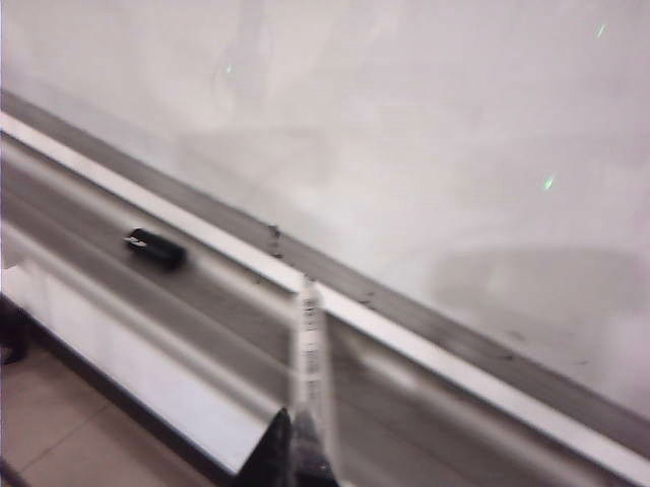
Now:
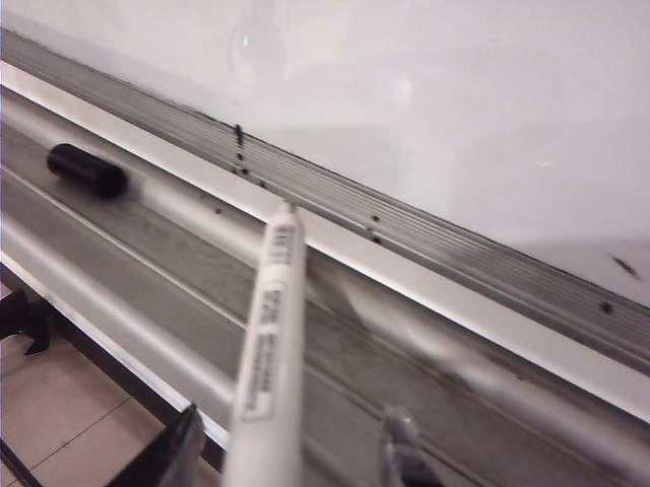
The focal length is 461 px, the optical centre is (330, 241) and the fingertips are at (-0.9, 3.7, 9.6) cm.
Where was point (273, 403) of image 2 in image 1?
[325, 421]
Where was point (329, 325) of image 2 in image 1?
[341, 365]
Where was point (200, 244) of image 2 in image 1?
[246, 306]
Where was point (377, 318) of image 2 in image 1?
[372, 360]
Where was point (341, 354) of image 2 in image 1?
[349, 385]
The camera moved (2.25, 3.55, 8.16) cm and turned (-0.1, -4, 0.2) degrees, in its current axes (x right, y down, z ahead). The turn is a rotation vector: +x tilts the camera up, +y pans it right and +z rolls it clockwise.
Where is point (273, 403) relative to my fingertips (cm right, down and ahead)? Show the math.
Match in image 1: (325, 421)
Lens distortion: small
Without the rotation = (325, 421) rotated by (0.1, 4, -0.2) degrees = (358, 420)
Disparity in x = 358 - 273 = 85 px
Pixels from centre = 358 - 330 = 28 px
Depth = (focal length * move right - pixels from centre * move ahead) / disparity = (461 * 2.25 - 28 * 8.16) / 85 = (1037.25 - 228.48) / 85 = 808.77 / 85 = 9.5 cm
Right of the camera = (x - centre x) * depth / focal length = (273 - 330) * 9.5 / 461 = -1.2 cm
Down from the camera = (y - centre y) * depth / focal length = (403 - 241) * 9.5 / 461 = 3.3 cm
Offset = (right, down, depth) - fingertips = (-1.2, 3.3, 9.5) - (-0.9, 3.7, 9.6) = (-0.3, -0.4, -0.1) cm
Would the fingertips close on that exact spot? yes
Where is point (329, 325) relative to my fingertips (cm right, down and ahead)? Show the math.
Match in image 1: (341, 365)
Lens distortion: small
Without the rotation = (341, 365) rotated by (0.1, 4, -0.2) degrees = (374, 365)
Disparity in x = 374 - 329 = 45 px
Pixels from centre = 374 - 330 = 44 px
Depth = (focal length * move right - pixels from centre * move ahead) / disparity = (461 * 2.25 - 44 * 8.16) / 45 = (1037.25 - 359.04) / 45 = 678.21 / 45 = 15.1 cm
Right of the camera = (x - centre x) * depth / focal length = (329 - 330) * 15.1 / 461 = 0.0 cm
Down from the camera = (y - centre y) * depth / focal length = (325 - 241) * 15.1 / 461 = 2.8 cm
Offset = (right, down, depth) - fingertips = (0.0, 2.8, 15.1) - (-0.9, 3.7, 9.6) = (0.9, -0.9, 5.5) cm
Would the fingertips close on that exact spot? no
